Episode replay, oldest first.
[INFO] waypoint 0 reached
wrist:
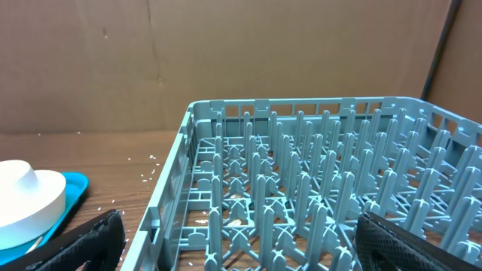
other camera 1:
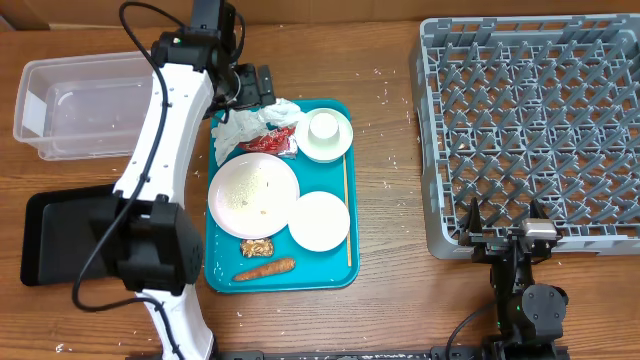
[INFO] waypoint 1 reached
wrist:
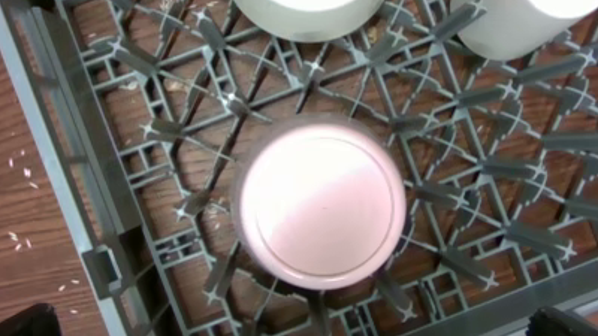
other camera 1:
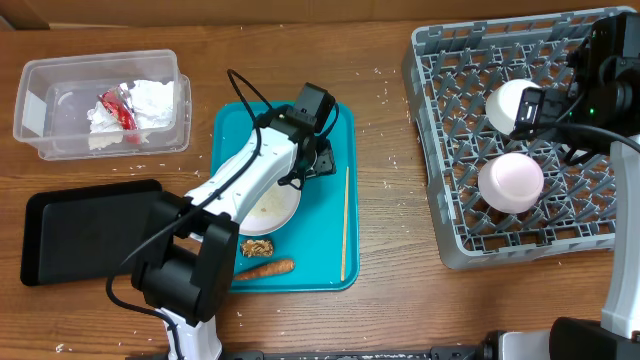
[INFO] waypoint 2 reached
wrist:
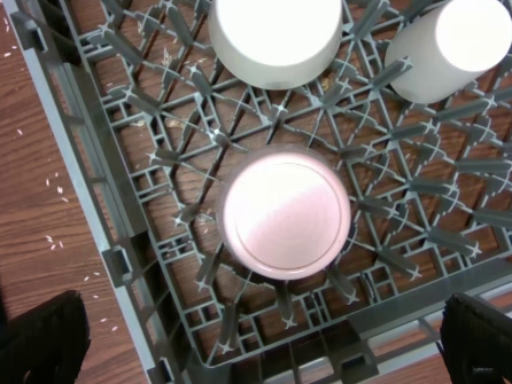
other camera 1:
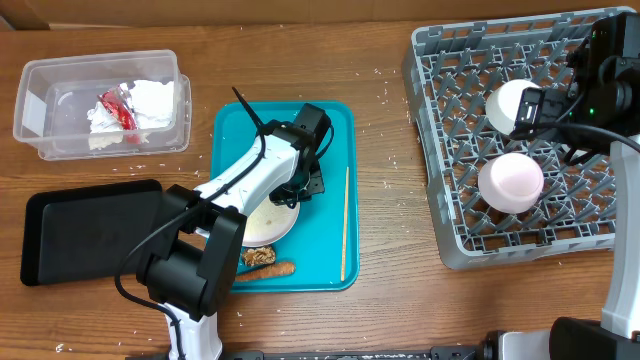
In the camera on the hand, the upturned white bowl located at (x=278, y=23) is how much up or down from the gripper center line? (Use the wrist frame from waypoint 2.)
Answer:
6.0 cm up
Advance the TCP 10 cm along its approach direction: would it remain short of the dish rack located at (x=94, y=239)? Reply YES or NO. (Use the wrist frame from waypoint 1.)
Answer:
YES
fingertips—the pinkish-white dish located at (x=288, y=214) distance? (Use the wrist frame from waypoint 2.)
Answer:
18.9 cm
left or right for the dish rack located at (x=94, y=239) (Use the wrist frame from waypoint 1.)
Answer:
left
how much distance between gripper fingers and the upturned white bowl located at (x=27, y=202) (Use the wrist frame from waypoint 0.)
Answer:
32.7 cm
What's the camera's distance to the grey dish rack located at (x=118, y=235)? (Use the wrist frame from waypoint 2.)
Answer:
29.9 cm
